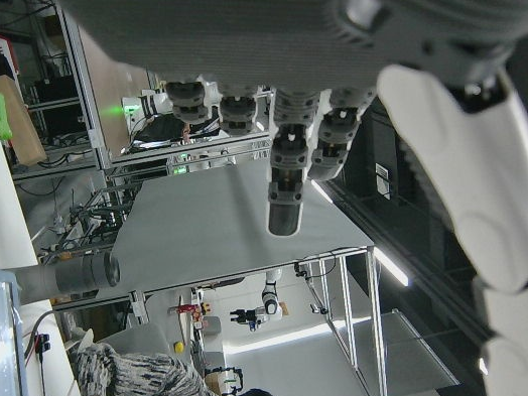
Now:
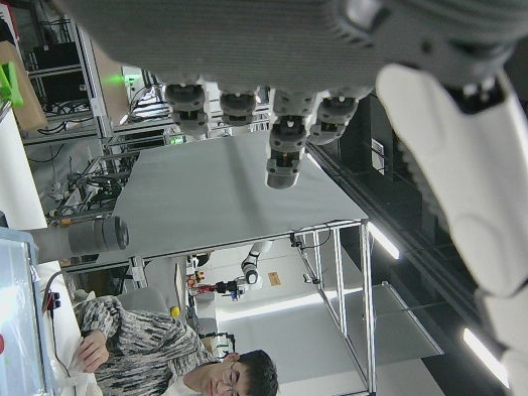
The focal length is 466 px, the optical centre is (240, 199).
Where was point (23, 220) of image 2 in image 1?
[9, 257]
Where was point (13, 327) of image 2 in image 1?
out of view
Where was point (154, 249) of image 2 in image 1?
[156, 282]
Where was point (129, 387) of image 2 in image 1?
out of view
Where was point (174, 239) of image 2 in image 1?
[176, 271]
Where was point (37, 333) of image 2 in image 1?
[19, 383]
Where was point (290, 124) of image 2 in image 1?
moved
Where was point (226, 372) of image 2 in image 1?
out of view
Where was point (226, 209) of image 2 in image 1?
[229, 239]
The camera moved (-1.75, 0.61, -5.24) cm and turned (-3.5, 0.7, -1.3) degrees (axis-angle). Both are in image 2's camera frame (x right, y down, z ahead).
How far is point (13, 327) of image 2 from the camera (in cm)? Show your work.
Match in image 1: out of view, so can't triangulate
Depth ≈ 73.1 cm
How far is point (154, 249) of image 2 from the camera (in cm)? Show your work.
Match in image 1: (156, 282)
Lens distortion: small
Without the rotation = (156, 282) rotated by (3.5, -0.7, 1.3) degrees = (149, 251)
Shift in x = 149 - 154 = -5 px, too small to triangulate
Depth ≈ 239.9 cm
